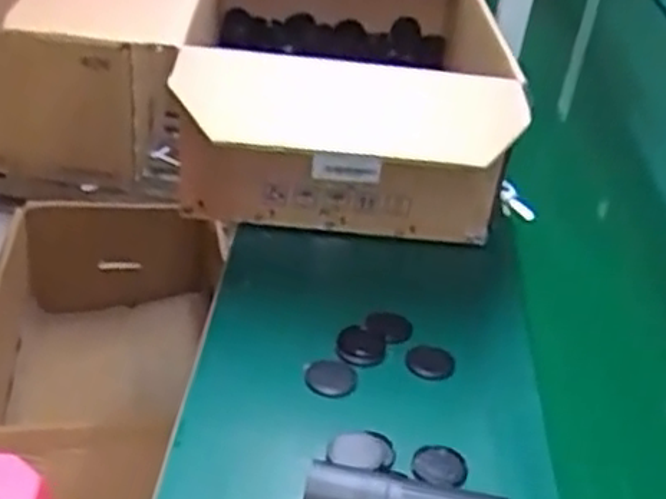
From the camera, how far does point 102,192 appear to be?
2.420 meters

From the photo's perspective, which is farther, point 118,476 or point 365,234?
point 118,476

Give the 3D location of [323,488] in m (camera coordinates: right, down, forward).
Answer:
(-0.007, 0.191, 0.680)

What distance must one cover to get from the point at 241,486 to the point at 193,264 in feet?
3.799

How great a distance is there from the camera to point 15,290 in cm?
174.8

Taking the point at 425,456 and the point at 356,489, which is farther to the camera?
the point at 425,456

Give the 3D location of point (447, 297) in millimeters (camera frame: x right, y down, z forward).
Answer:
(135, 57, 1031)

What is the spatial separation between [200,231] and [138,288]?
0.707 feet

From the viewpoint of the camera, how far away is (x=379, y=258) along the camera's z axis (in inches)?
43.30

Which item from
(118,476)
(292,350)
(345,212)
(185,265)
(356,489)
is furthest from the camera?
(185,265)

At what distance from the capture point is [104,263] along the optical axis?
190.4cm

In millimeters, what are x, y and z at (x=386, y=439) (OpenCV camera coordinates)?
(50, 174, 785)

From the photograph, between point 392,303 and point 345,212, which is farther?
point 345,212

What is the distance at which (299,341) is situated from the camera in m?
0.898

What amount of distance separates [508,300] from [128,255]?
1.088 meters

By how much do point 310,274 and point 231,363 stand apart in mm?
213

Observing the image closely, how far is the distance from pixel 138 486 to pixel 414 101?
0.687 meters

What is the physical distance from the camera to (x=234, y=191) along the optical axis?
105.0 cm

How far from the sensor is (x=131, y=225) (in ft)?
6.157

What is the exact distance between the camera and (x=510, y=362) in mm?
906

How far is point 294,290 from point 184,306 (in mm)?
908

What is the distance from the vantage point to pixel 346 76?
39.51 inches

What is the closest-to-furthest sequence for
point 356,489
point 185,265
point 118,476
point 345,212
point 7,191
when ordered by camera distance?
point 356,489 → point 345,212 → point 118,476 → point 185,265 → point 7,191
